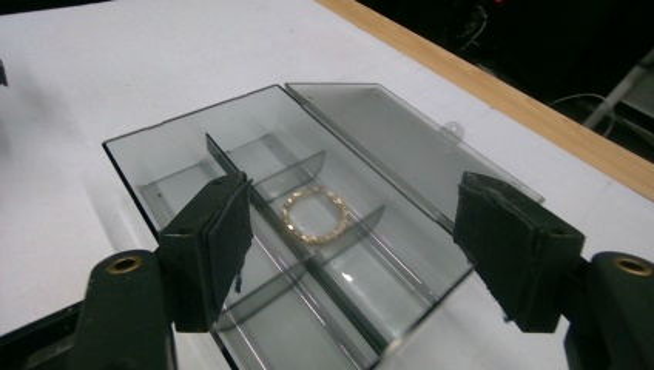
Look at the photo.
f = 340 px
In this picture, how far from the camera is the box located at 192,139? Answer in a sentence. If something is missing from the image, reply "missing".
The distance between the lens and the box located at 192,139 is 0.230 metres.
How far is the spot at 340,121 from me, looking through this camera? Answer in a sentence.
The spot at 340,121 sits 0.298 metres from the camera.
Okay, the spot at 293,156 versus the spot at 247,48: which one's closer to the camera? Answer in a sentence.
Depth-wise, of the spot at 293,156 and the spot at 247,48, the nearer is the spot at 293,156.
